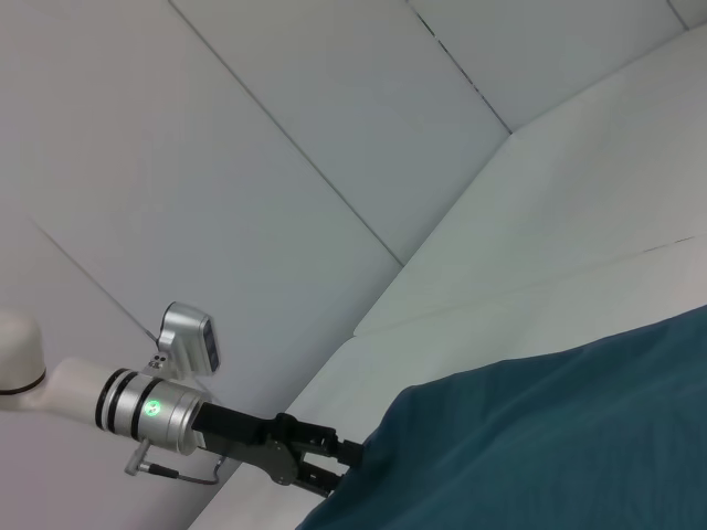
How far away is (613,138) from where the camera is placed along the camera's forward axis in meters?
0.909

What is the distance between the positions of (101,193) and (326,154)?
0.386m

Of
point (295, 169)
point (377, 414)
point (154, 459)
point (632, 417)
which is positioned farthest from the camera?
point (295, 169)

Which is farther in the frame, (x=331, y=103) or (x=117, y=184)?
(x=331, y=103)

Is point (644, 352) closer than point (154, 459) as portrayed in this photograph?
Yes

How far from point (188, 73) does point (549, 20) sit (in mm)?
624

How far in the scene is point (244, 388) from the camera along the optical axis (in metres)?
1.043

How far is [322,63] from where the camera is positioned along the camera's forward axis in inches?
47.90

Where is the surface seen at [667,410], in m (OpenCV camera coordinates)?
(0.184, 0.085, 0.404)

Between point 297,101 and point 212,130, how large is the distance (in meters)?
0.169

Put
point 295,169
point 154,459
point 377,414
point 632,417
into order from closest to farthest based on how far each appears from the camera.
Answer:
point 632,417, point 377,414, point 154,459, point 295,169

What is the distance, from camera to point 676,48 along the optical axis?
102.8 cm

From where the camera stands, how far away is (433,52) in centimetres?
133.7

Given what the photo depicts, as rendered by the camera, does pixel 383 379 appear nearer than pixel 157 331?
Yes

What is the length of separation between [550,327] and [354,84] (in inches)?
29.83

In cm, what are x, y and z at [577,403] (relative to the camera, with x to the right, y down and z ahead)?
(15.4, 9.6, 47.7)

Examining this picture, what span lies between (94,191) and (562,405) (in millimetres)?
771

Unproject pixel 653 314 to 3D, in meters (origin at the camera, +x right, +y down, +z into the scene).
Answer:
(0.226, 0.036, 0.520)

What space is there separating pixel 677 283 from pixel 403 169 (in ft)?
2.533

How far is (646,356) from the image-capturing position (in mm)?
460

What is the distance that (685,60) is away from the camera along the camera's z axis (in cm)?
95.2

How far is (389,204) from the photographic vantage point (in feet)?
4.031

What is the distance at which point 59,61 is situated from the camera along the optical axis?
1005 millimetres
